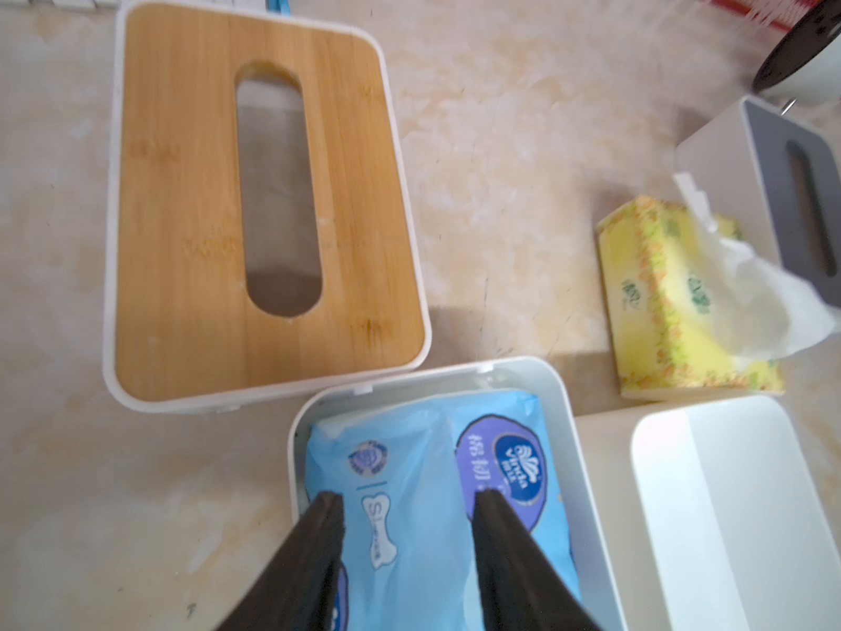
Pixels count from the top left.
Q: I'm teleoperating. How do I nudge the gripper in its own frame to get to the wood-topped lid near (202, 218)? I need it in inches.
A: 3.2 left; 2.2 up; 3.2 forward
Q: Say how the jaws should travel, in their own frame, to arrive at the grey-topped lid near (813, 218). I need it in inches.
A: 13.0 right; 0.9 up; 8.8 forward
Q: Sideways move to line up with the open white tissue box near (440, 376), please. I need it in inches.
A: 0.6 right
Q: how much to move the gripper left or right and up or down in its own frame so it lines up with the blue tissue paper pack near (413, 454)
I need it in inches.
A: 0.1 right; 0.8 down
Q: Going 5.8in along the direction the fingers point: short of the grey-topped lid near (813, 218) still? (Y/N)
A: Y
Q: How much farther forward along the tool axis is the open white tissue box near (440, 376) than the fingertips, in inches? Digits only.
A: 2.4
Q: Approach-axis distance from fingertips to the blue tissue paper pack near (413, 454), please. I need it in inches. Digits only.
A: 1.5
